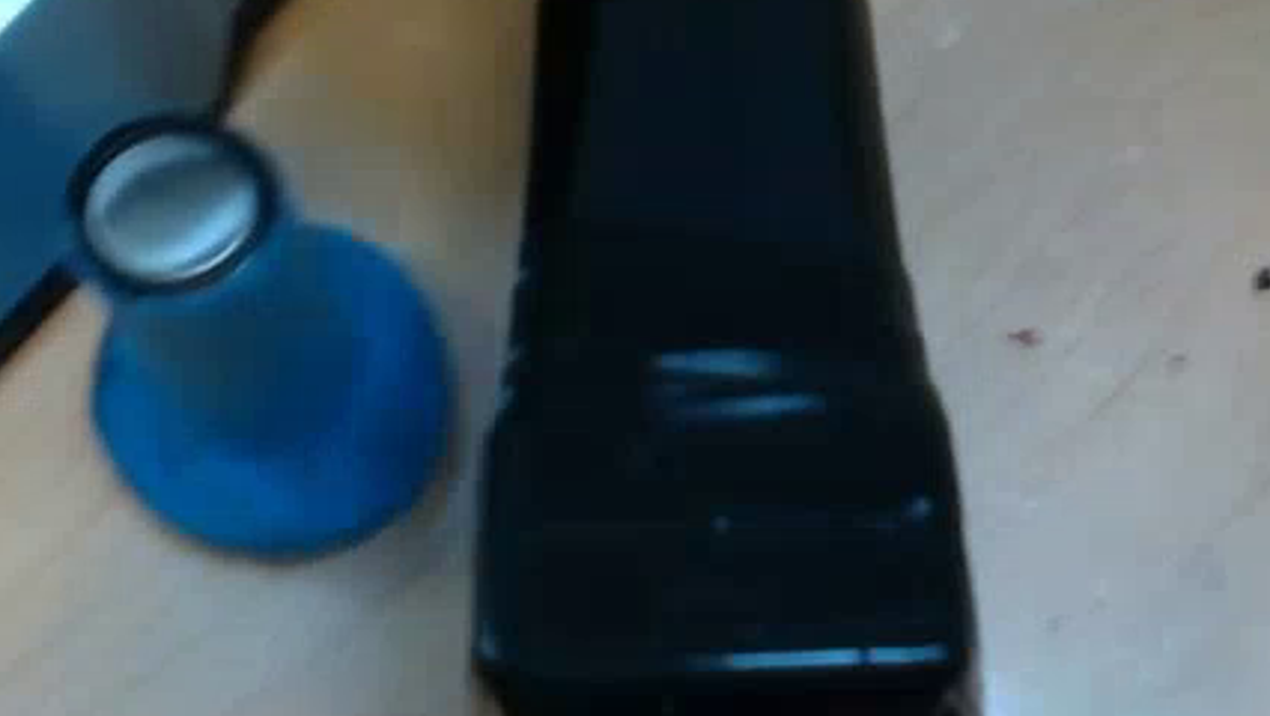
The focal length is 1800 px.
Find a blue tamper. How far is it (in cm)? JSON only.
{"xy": [269, 374], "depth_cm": 22.6}
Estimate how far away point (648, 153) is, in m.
0.104
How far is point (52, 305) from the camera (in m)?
0.269
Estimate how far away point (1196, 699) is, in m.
0.258
